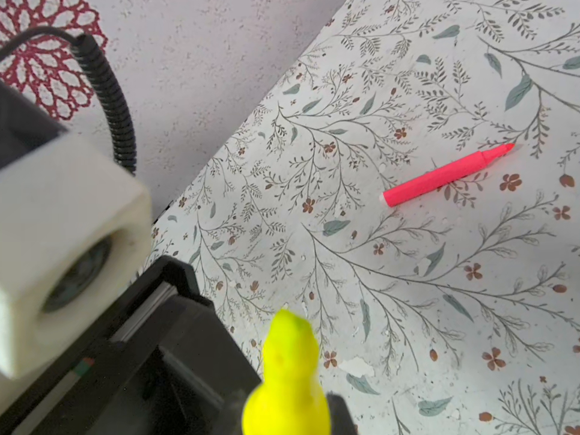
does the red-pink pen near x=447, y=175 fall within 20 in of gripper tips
Yes.
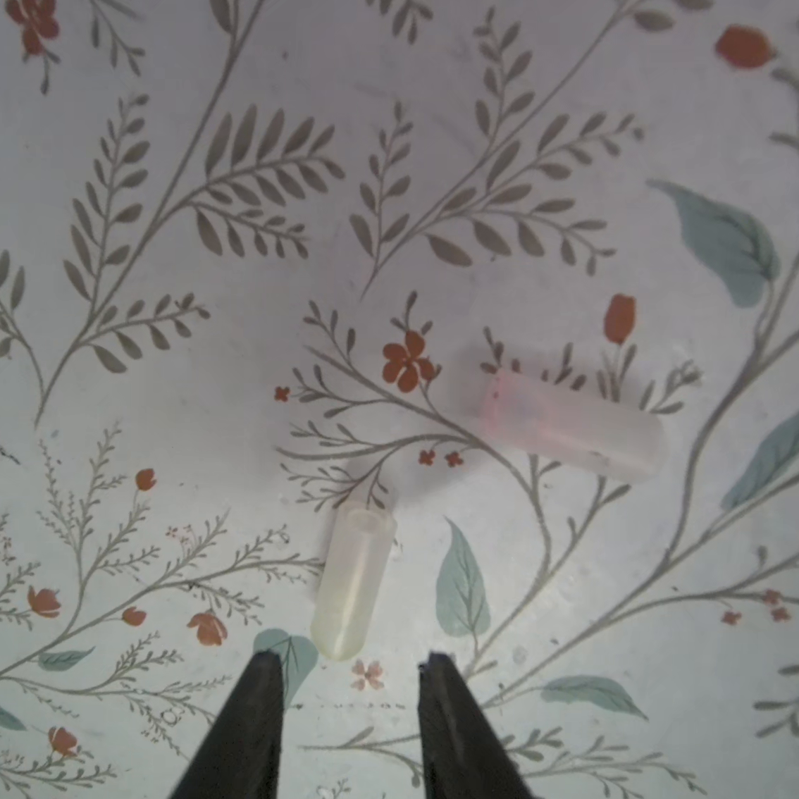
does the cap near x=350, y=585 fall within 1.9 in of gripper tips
Yes.
